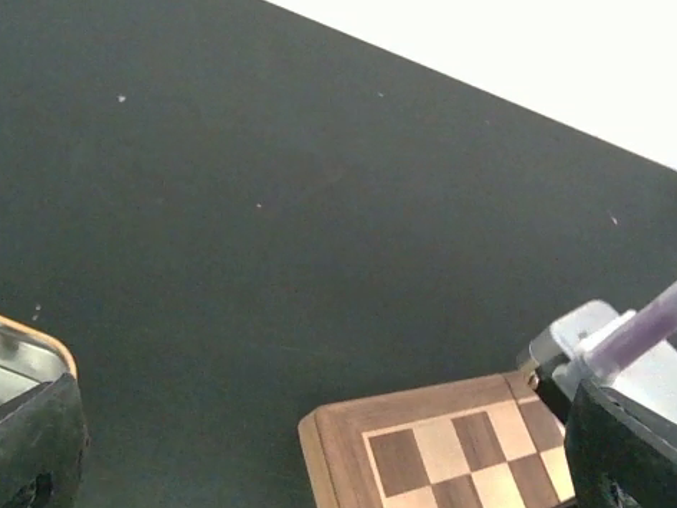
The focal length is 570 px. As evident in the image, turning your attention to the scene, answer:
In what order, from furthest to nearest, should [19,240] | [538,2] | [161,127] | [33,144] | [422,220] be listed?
1. [538,2]
2. [422,220]
3. [161,127]
4. [33,144]
5. [19,240]

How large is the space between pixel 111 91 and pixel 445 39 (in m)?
0.378

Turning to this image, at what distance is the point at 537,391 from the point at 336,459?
134 mm

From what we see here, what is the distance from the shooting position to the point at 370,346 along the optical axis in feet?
1.223

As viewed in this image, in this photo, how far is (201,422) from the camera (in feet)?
0.968

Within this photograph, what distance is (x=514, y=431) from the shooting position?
0.358 m

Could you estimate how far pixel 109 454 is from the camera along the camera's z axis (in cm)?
26.6

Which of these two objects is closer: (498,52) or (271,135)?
(271,135)

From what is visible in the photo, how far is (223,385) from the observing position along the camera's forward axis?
1.021ft

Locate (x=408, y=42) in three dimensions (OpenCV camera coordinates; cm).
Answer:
(7.7, -23.4, 60.9)

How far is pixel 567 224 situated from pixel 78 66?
467 mm

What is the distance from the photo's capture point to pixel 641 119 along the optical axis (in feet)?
2.400

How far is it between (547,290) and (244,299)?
28.3 centimetres

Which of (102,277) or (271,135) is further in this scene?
(271,135)

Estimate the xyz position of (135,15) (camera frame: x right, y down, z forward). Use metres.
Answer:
(-0.165, -0.193, 0.439)

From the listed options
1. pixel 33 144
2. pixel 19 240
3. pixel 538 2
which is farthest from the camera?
pixel 538 2

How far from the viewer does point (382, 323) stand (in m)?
0.388

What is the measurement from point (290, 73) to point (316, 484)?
1.122 ft

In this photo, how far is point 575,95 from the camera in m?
0.691

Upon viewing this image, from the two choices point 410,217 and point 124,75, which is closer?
point 124,75

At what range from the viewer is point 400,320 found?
1.304ft

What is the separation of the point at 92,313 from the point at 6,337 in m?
0.060

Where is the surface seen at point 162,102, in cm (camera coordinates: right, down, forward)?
(-12.9, -11.1, 40.2)
